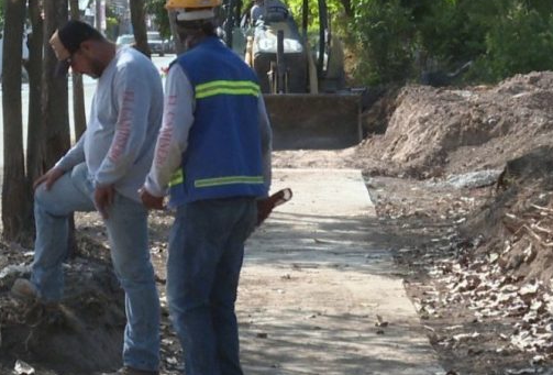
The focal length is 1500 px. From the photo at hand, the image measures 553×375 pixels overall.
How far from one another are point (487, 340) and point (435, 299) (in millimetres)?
1601

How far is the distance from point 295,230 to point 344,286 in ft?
10.8

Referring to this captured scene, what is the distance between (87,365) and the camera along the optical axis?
7.87m

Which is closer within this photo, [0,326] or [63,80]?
[0,326]

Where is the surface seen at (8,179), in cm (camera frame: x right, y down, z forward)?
(-179, -5, 1005)

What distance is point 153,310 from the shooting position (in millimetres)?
7504

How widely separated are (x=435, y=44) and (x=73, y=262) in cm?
2436

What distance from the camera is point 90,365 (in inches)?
311

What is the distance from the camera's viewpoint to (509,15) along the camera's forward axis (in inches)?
1267

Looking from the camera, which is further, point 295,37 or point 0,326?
point 295,37

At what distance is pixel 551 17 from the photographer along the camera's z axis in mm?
33134

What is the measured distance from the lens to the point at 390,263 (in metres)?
12.3

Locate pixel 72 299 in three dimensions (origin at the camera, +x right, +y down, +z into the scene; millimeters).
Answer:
(-1122, 615, 8265)

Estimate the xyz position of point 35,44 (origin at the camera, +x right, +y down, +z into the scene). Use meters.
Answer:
(-1.70, -1.01, 10.60)

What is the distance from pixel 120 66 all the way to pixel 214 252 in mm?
1111

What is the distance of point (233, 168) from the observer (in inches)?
265

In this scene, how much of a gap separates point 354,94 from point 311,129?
1.37 m

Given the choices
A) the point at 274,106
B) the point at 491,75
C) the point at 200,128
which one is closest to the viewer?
the point at 200,128

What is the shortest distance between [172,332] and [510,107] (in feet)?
46.0

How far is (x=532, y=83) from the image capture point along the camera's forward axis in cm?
2505

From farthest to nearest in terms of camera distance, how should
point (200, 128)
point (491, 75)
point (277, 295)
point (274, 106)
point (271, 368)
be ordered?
1. point (491, 75)
2. point (274, 106)
3. point (277, 295)
4. point (271, 368)
5. point (200, 128)

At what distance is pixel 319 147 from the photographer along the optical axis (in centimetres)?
2392

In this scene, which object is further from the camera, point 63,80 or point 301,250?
point 301,250
